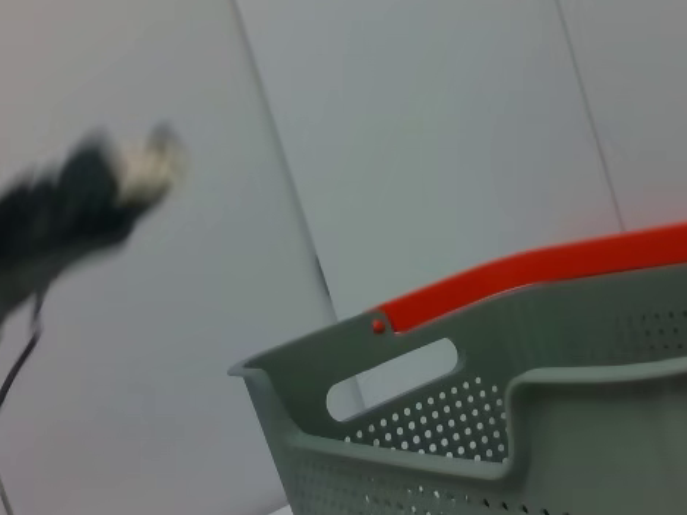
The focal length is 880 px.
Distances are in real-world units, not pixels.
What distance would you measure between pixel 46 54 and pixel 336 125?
0.931ft

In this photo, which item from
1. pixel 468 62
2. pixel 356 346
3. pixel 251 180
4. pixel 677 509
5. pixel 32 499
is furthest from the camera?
pixel 251 180

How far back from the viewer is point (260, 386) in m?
0.484

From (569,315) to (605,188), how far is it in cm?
9.1

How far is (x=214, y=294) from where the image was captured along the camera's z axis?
90.5cm

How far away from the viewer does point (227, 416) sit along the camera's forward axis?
898mm

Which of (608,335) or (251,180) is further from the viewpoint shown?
(251,180)

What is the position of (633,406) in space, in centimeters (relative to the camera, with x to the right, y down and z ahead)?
(8.5, 4.4, 26.4)

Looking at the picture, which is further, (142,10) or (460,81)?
(142,10)

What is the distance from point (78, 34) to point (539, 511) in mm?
710

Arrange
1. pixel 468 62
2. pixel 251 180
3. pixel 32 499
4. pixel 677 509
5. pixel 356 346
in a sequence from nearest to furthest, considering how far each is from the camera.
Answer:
pixel 677 509
pixel 356 346
pixel 468 62
pixel 32 499
pixel 251 180

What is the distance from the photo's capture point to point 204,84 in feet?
3.011

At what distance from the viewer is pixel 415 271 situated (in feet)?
2.676

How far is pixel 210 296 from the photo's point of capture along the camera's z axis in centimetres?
90.2

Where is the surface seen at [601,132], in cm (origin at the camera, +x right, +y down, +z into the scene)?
(17.2, -8.3, 60.2)

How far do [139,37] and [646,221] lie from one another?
1.768 ft

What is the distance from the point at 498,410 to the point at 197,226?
0.396 m

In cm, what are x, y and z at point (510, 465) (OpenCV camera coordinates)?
(5.9, 7.4, 31.3)

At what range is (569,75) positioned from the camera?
0.612 meters

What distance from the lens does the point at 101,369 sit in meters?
0.848

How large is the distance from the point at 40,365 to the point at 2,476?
0.344ft

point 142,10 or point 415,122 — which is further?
point 142,10

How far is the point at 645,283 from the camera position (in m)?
0.570
